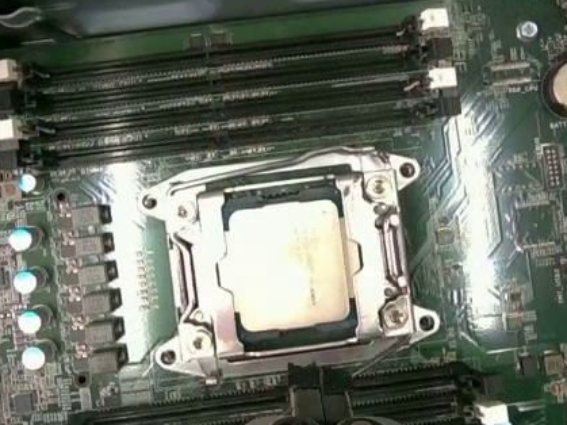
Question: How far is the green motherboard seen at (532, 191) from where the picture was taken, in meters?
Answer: The distance from the camera to the green motherboard seen at (532, 191) is 0.199 m.

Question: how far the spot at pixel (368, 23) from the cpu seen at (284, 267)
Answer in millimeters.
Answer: Measured point to point, the spot at pixel (368, 23) and the cpu seen at (284, 267) are 95 mm apart.

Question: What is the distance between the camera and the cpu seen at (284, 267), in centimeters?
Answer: From where the picture was taken, the cpu seen at (284, 267) is about 19.0 cm away.

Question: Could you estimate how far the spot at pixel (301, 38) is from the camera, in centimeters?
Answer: The distance from the camera to the spot at pixel (301, 38) is 19.4 cm.

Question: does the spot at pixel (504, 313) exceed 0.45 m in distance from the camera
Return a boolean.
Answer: false

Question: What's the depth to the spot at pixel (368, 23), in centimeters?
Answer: The spot at pixel (368, 23) lies at roughly 19.5 cm from the camera.

